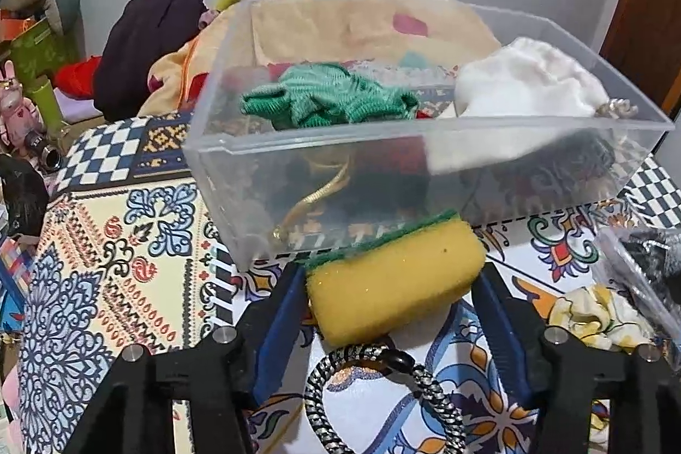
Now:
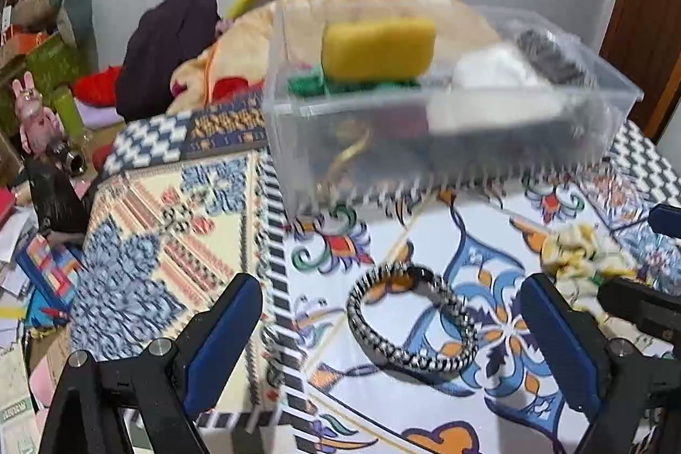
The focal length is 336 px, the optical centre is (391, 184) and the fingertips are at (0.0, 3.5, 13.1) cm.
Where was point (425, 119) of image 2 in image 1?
[421, 152]
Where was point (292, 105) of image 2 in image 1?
[226, 141]
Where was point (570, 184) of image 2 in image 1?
[583, 229]
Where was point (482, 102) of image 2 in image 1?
[490, 135]
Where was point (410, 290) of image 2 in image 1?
[384, 375]
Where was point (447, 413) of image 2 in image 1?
out of view
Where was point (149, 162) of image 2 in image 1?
[96, 182]
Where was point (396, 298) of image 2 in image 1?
[367, 382]
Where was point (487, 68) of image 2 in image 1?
[492, 86]
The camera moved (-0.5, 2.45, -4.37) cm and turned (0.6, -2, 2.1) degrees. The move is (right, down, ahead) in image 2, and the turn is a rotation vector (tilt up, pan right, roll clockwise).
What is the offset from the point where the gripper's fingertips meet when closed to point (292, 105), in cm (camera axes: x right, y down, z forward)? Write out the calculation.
Match in image 1: (226, 141)
Lens distortion: too large to triangulate
Depth: about 13.9 cm
Right of the camera: about -4.3 cm
Down from the camera: about -3.4 cm
Offset = (right, down, depth) - fingertips = (-4.3, -3.4, 13.9) - (0.0, 3.5, 13.1) = (-4.3, -6.9, 0.8) cm
Between the fingers? no
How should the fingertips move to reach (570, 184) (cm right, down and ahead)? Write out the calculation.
Match in image 1: (583, 229)
Lens distortion: too large to triangulate
Depth: about 22.4 cm
Right of the camera: about 13.2 cm
Down from the camera: about 0.0 cm
Offset = (right, down, depth) - fingertips = (13.2, 0.0, 22.4) - (0.0, 3.5, 13.1) = (13.2, -3.5, 9.3) cm
Between the fingers? no
